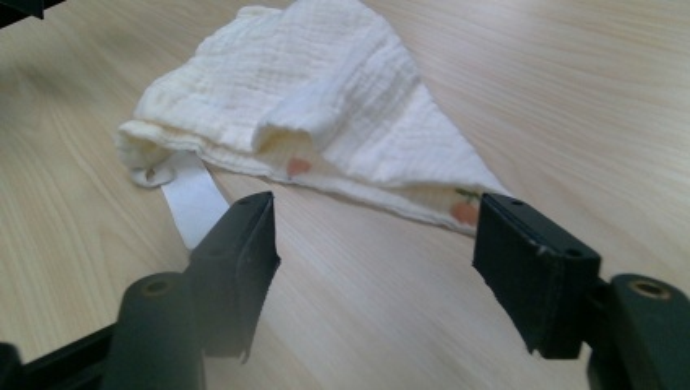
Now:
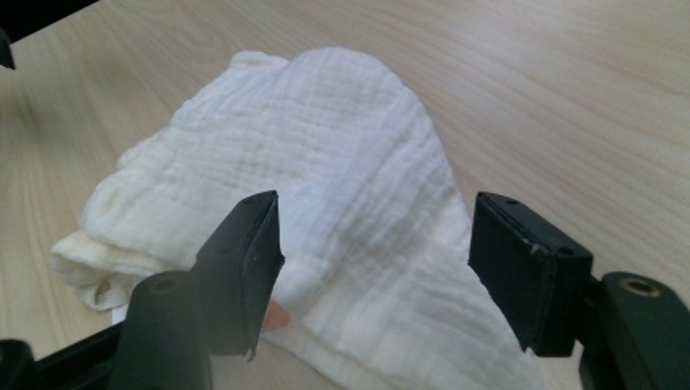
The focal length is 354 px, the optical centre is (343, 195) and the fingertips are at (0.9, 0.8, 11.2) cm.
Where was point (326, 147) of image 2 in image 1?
[325, 56]
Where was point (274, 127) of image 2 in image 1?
[284, 45]
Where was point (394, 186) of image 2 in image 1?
[379, 68]
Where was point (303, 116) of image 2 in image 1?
[306, 36]
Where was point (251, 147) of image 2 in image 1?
[267, 59]
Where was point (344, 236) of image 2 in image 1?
[347, 96]
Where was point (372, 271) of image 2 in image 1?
[367, 128]
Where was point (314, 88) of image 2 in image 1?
[312, 18]
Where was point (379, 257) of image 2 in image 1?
[372, 118]
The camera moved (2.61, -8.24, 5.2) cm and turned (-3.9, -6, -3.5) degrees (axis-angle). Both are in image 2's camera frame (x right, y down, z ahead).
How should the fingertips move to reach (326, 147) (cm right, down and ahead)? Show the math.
Match in image 1: (325, 56)
Lens distortion: small
Without the rotation = (325, 56) rotated by (3.9, 6, 3.5) degrees = (372, 27)
Parallax in y = 27 - 147 = -120 px
Pixels from centre = 27 - 195 = -168 px
Depth = (focal length * move down - pixels from centre * move ahead) / parallax = (354 * (-8.24) - (-168) * 5.2) / (-120) = (-2916.96 - (-873.6)) / (-120) = -2043.36 / (-120) = 17.0 cm
Right of the camera = (x - centre x) * depth / focal length = (326 - 343) * 17.0 / 354 = -0.8 cm
Down from the camera = (y - centre y) * depth / focal length = (147 - 195) * 17.0 / 354 = -2.3 cm
Offset = (right, down, depth) - fingertips = (-0.8, -2.3, 17.0) - (0.9, 0.8, 11.2) = (-1.7, -3.1, 5.8) cm
Between the fingers? no
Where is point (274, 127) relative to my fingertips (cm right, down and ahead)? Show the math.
Match in image 1: (284, 45)
Lens distortion: small
Without the rotation = (284, 45) rotated by (3.9, 6, 3.5) degrees = (330, 15)
Parallax in y = 15 - 127 = -112 px
Pixels from centre = 15 - 195 = -180 px
Depth = (focal length * move down - pixels from centre * move ahead) / parallax = (354 * (-8.24) - (-180) * 5.2) / (-112) = (-2916.96 - (-936)) / (-112) = -1980.96 / (-112) = 17.7 cm
Right of the camera = (x - centre x) * depth / focal length = (274 - 343) * 17.7 / 354 = -3.4 cm
Down from the camera = (y - centre y) * depth / focal length = (127 - 195) * 17.7 / 354 = -3.4 cm
Offset = (right, down, depth) - fingertips = (-3.4, -3.4, 17.7) - (0.9, 0.8, 11.2) = (-4.3, -4.2, 6.5) cm
Between the fingers? no
